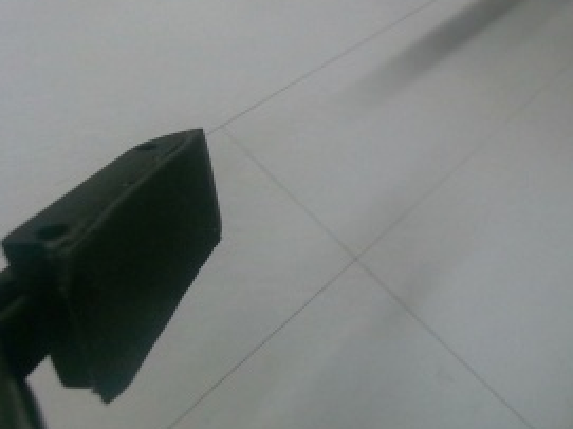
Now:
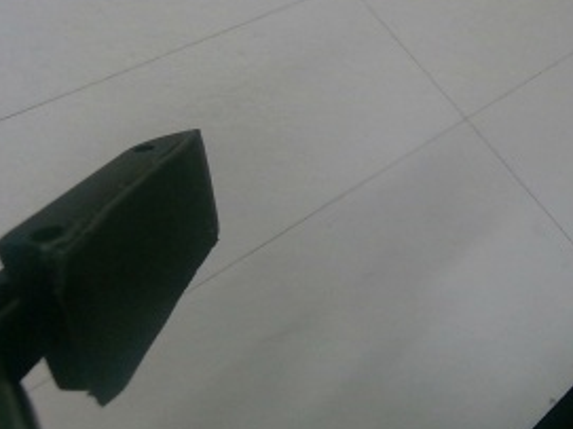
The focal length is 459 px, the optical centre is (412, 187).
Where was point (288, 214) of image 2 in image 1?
[165, 413]
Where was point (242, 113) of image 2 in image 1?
hidden
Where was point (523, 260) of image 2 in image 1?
[432, 412]
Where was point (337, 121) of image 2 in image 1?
[218, 288]
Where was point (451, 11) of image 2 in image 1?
[336, 138]
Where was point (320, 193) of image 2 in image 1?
[201, 379]
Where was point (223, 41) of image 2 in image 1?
hidden
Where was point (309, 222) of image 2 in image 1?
[190, 419]
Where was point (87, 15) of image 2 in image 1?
out of view
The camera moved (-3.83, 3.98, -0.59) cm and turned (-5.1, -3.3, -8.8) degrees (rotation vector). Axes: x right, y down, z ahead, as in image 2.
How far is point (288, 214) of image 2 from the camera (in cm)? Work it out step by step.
Same point in image 1: (165, 413)
Lens distortion: small
Corrected for the turn = (165, 413) rotated by (5.1, 3.3, 8.8) degrees = (179, 323)
Shift in x = 179 − 288 = -109 px
Pixels from centre = 179 − 412 = -233 px
Depth = (focal length × move right − pixels from centre × move ahead) / shift = (459 × (-3.83) − (-233) × (-0.59)) / (-109) = (-1757.97 − 137.47) / (-109) = -1895.44 / (-109) = 17.4 cm
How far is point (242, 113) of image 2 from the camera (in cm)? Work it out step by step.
Same point in image 1: hidden, so can't triangulate
Depth by eye ≈ 18.5 cm
